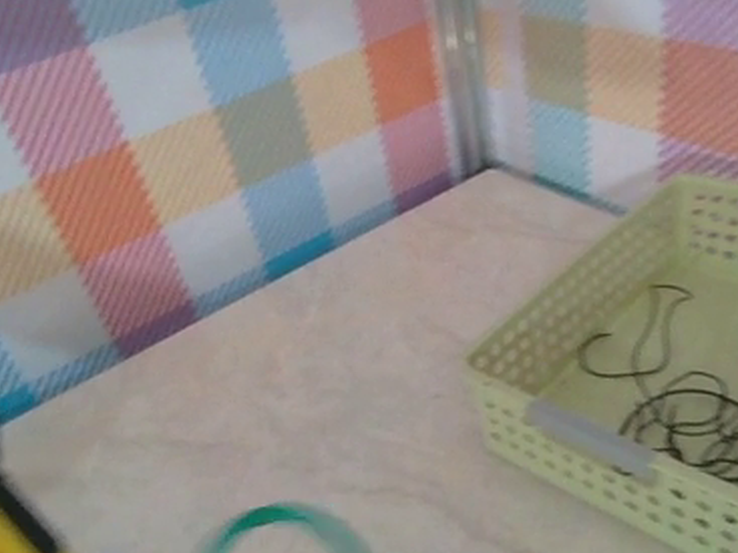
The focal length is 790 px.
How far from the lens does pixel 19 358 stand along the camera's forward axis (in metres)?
0.732

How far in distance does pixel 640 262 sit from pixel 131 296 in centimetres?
47.2

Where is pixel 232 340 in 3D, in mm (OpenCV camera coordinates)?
(-123, 59, 717)

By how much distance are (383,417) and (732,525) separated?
267mm

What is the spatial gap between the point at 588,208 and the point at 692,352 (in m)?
0.246

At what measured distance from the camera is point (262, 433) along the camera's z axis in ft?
1.982

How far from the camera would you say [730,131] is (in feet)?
2.156

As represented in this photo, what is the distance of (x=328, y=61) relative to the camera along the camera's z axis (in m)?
0.812

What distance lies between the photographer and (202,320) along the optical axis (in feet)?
2.473

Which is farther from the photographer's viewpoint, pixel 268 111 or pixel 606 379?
pixel 268 111

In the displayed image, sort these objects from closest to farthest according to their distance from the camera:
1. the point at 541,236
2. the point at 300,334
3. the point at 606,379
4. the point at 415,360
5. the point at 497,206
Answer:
the point at 606,379
the point at 415,360
the point at 300,334
the point at 541,236
the point at 497,206

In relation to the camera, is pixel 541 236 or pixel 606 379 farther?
pixel 541 236

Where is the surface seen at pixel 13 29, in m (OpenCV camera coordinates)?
(-0.277, -0.191, 0.642)

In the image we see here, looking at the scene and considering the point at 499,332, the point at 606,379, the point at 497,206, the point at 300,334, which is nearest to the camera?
the point at 499,332

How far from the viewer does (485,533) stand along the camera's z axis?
0.481 meters

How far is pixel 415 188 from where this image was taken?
0.936 m

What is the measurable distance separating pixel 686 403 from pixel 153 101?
1.685 ft

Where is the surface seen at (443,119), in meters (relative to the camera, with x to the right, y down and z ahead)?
(0.086, -0.179, 0.924)

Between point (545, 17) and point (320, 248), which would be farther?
point (320, 248)

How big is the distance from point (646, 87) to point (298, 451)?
0.445 meters

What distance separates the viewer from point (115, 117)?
71.1 cm

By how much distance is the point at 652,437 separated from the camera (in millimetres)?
515

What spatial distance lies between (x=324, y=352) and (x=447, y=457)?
17.2 cm
